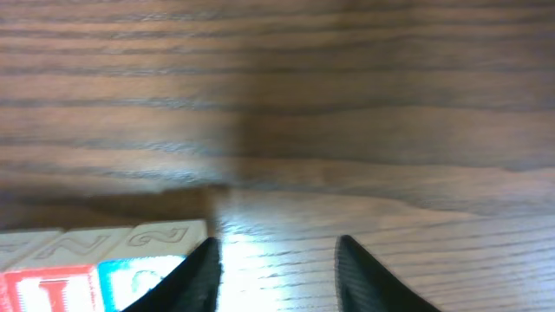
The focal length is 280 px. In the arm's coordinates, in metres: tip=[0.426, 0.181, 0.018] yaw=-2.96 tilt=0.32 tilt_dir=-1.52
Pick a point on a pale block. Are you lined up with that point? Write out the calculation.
Pale block: pixel (20, 243)
Spot straight below the gripper: (272, 227)
Offset right in the image: about -0.098 m
Offset up in the image: about -0.002 m
Image right, in the arm's axes = (cos(yaw), sin(yaw)) = (cos(-2.96), sin(-2.96)) = (-0.984, -0.181)
Image up, in the arm's axes = (-sin(yaw), cos(yaw)) = (0.181, -0.984)
Move = offset right * image right + offset up * image up = -0.098 * (-0.984, -0.181) + (-0.002) * (0.181, -0.984) = (0.096, 0.020) m
New position = tip + move = (0.426, 0.181) + (0.096, 0.020) = (0.522, 0.201) m
Distance to move = sqrt(0.096^2 + 0.020^2) = 0.098 m
Lined up (within 0.02 m)? 0.098 >= 0.02, so no
